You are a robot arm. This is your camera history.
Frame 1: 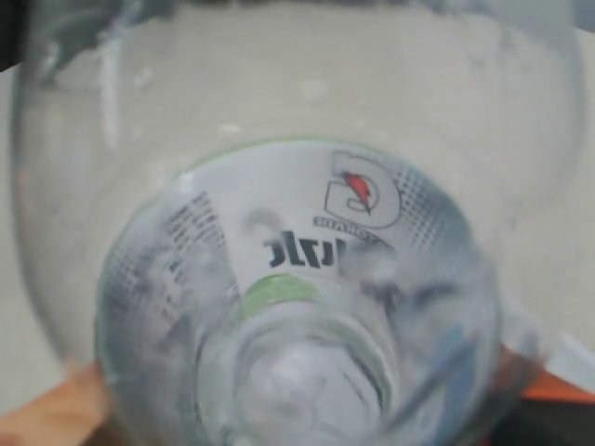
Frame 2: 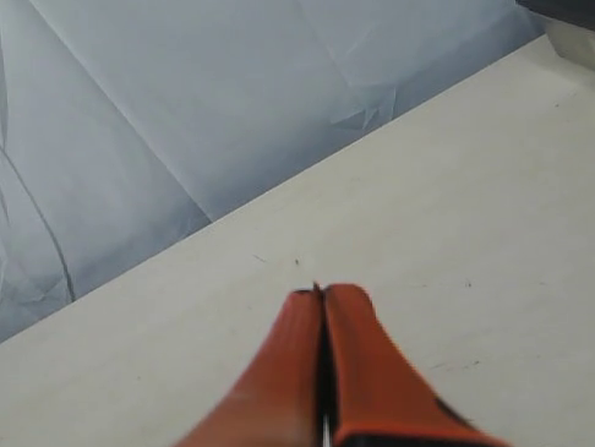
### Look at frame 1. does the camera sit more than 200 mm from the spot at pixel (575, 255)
yes

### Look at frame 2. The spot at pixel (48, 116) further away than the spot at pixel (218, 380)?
yes

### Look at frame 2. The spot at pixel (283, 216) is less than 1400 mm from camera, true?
yes

